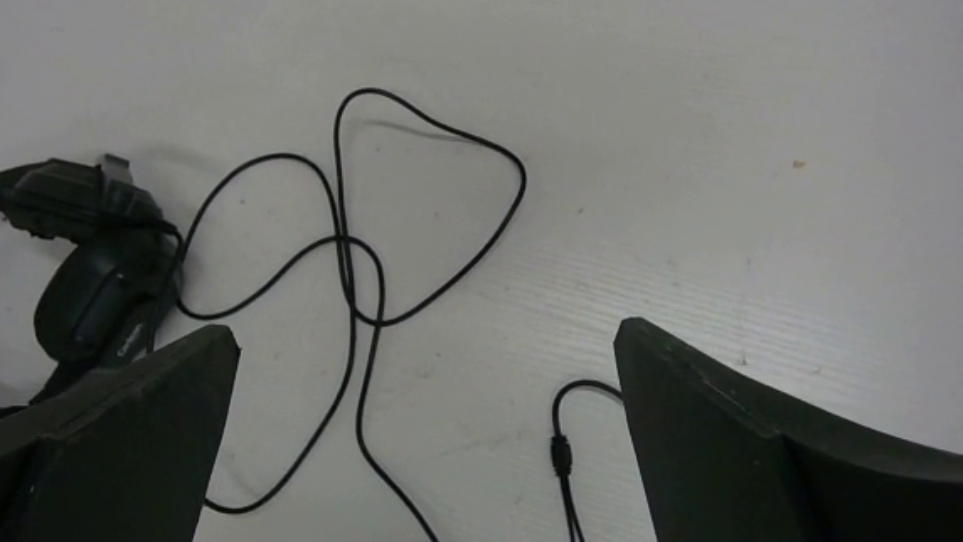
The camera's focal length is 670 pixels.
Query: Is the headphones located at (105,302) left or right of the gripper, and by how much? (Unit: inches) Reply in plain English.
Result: The left/right gap between the gripper fingers and the headphones located at (105,302) measures 7.3in to the left.
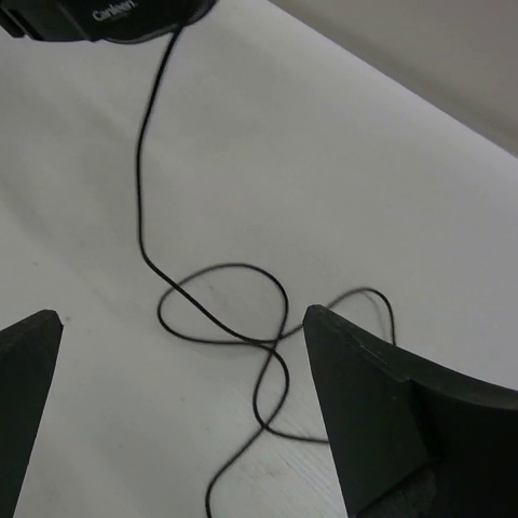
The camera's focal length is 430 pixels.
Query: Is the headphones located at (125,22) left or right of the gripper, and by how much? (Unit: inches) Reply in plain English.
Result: The left/right gap between the gripper fingers and the headphones located at (125,22) measures 1.1in to the left.
